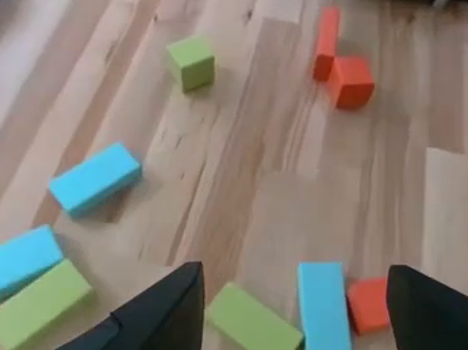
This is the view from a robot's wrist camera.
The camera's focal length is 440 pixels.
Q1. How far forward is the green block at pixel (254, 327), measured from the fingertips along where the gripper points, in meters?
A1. 0.141 meters in the pointing direction.

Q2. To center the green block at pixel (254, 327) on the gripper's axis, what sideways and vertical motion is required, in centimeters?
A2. Move the gripper 2.0 centimeters to the left and 11.0 centimeters down.

